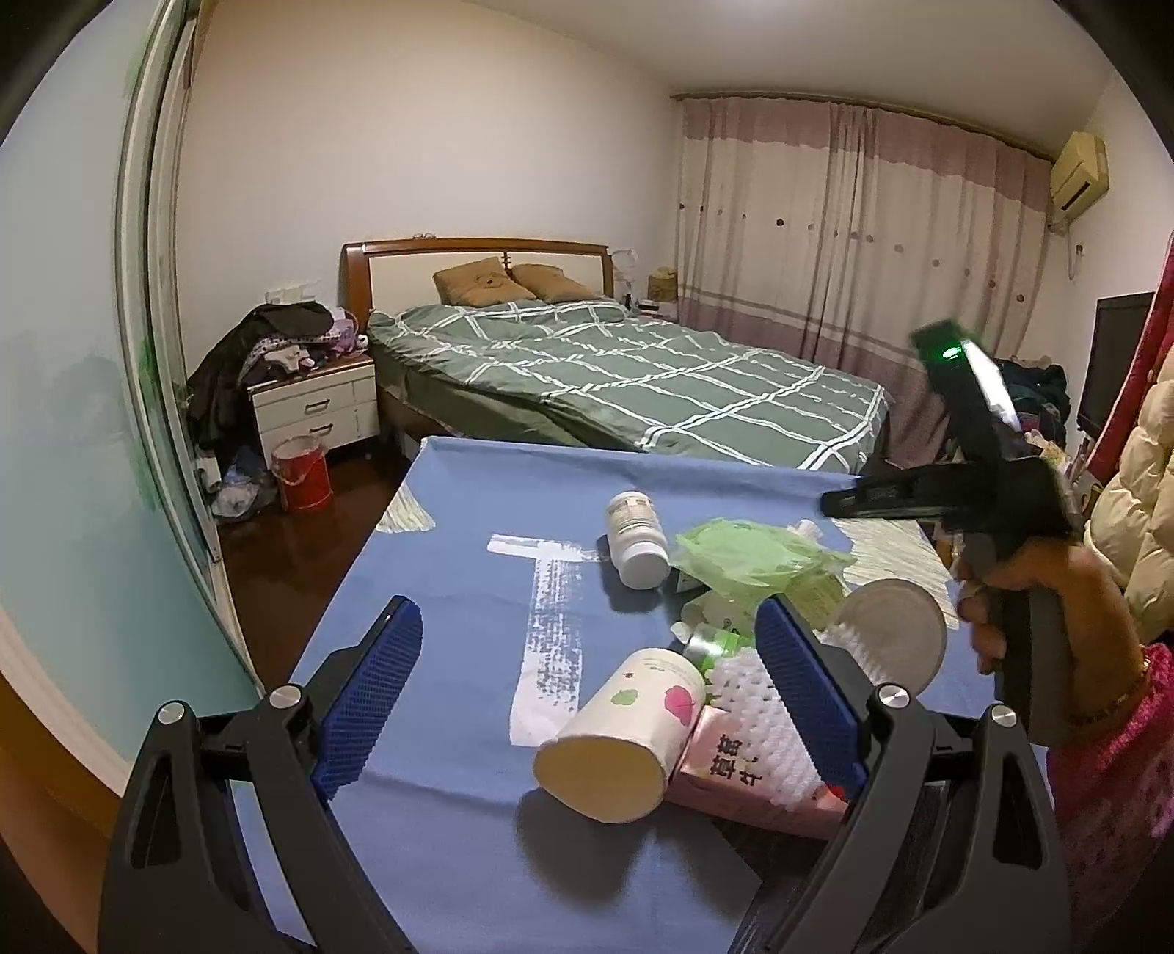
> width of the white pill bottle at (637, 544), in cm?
roughly 4.5 cm
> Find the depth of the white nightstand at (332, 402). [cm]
roughly 172.2 cm
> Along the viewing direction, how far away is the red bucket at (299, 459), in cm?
roughly 152.5 cm
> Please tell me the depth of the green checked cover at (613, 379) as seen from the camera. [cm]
roughly 147.6 cm
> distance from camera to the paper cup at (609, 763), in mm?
roughly 169 mm
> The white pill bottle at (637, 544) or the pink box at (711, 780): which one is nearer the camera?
the pink box
